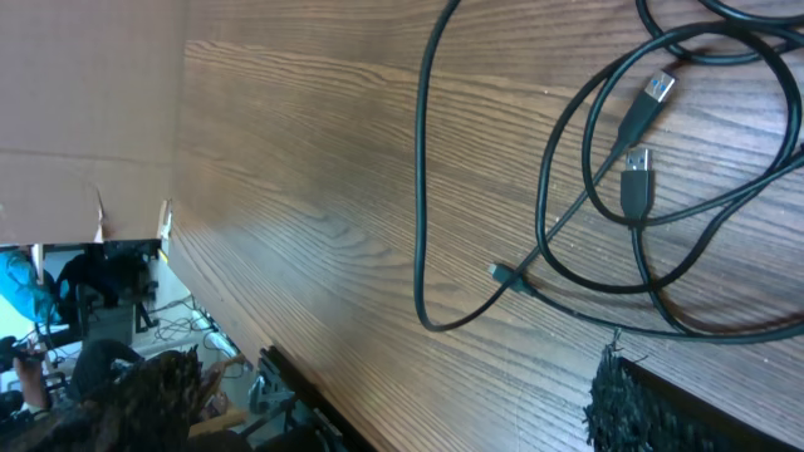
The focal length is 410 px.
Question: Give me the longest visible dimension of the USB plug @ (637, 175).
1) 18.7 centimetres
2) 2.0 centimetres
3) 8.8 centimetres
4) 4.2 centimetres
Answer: 4

